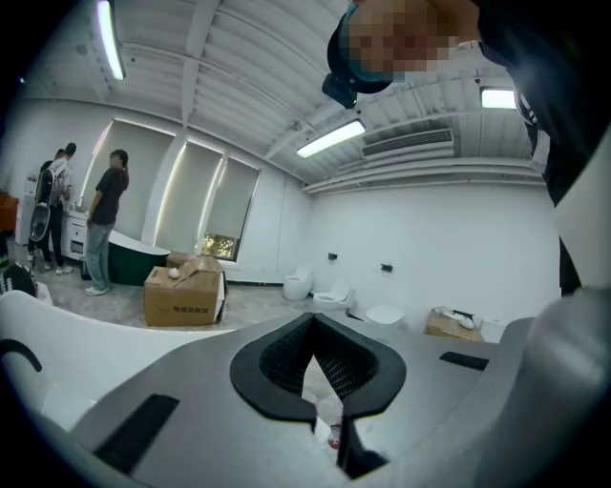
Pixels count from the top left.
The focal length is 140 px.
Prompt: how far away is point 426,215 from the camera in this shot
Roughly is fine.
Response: 1.8 m

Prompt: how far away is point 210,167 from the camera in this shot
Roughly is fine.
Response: 2.2 m

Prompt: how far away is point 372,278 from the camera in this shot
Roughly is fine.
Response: 2.2 m

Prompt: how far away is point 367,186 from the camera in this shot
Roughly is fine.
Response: 2.5 m

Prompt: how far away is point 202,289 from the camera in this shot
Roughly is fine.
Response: 1.2 m

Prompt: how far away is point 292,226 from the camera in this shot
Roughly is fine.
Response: 3.4 m

